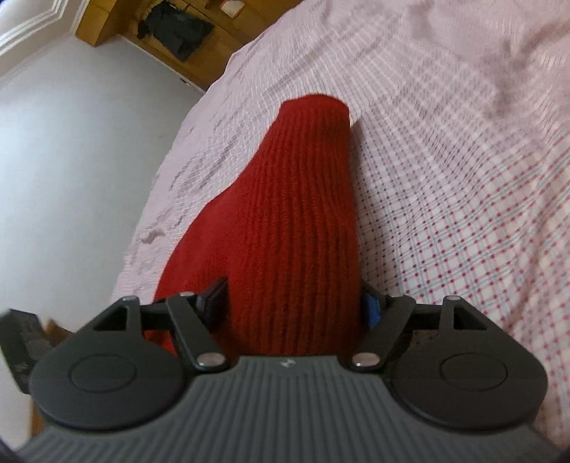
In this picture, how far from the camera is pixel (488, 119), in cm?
13.1

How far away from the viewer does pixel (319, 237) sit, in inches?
4.8

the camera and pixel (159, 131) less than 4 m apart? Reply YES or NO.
YES

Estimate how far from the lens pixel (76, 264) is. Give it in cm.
154.5

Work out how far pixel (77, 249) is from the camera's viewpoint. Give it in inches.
62.4

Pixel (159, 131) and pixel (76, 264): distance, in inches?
67.5

